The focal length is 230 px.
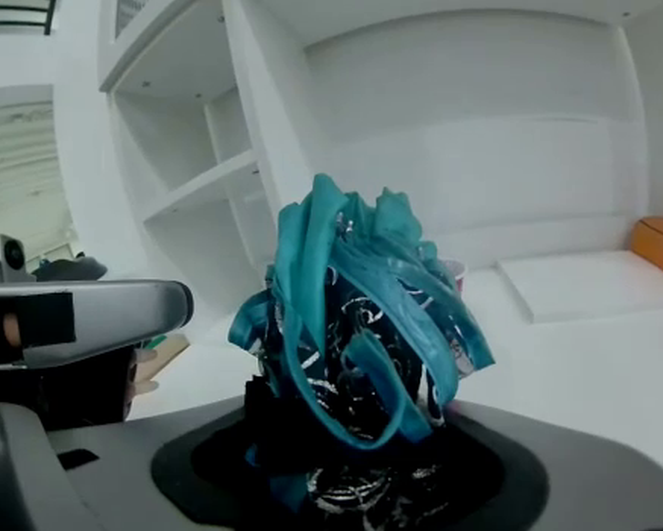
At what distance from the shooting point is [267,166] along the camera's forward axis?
234 millimetres

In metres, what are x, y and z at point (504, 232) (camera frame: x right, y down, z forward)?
(0.335, -0.068, 0.381)

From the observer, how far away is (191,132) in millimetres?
434

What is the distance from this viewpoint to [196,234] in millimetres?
442

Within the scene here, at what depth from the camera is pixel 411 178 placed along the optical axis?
0.410 meters

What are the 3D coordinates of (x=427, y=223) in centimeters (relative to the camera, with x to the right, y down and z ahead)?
(18.7, -8.4, 42.7)

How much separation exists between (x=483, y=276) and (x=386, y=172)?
27.1 centimetres

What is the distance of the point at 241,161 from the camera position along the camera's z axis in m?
0.236

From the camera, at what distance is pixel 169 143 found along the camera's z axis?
0.383 metres

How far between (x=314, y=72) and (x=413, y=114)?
21.3cm

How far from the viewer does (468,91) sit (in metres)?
0.323

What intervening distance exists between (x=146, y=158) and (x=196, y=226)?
166 mm

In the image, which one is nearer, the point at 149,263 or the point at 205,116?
the point at 149,263

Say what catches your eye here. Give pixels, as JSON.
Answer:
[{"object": "umbrella", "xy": [364, 333]}]

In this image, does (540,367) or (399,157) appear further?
(399,157)

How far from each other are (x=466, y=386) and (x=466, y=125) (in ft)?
1.385

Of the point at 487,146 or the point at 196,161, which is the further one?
the point at 196,161

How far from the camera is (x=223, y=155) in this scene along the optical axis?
1.653ft
